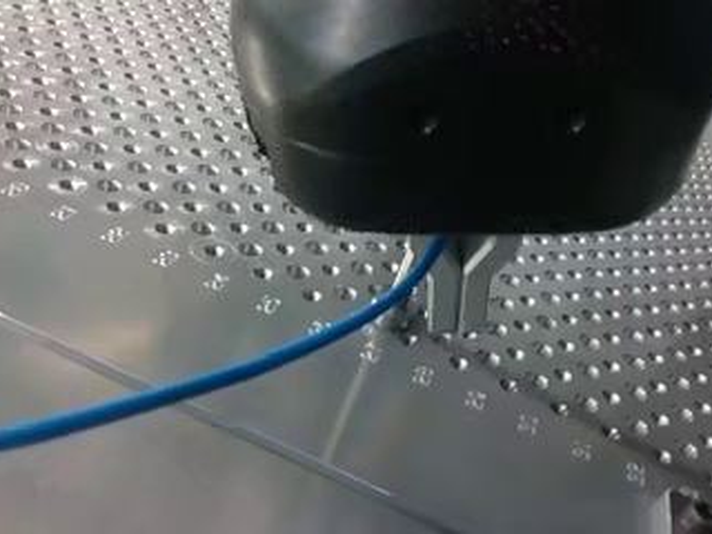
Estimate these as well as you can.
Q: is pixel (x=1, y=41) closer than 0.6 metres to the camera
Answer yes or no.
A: Yes.
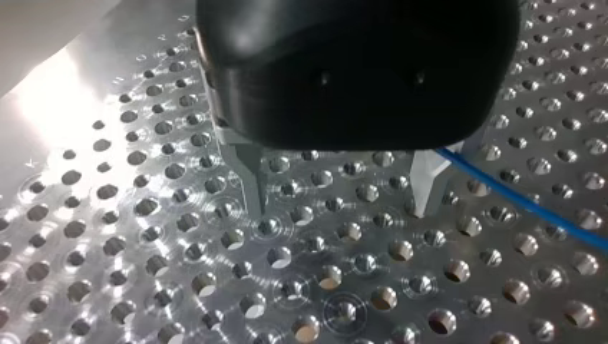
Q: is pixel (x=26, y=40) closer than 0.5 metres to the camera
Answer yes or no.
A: Yes.
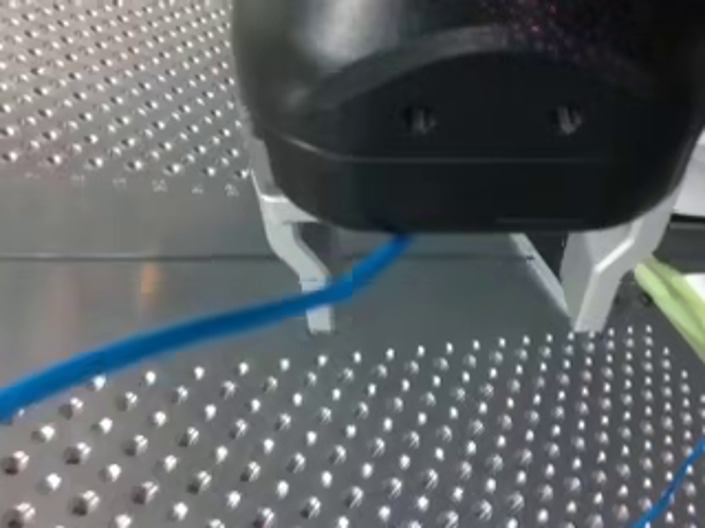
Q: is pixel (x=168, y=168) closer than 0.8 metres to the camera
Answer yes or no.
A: Yes.
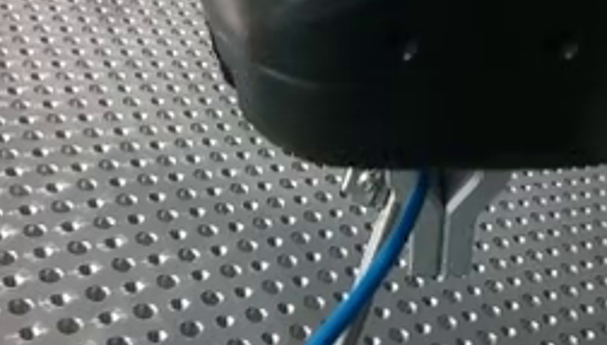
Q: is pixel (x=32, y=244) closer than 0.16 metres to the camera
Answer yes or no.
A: No.
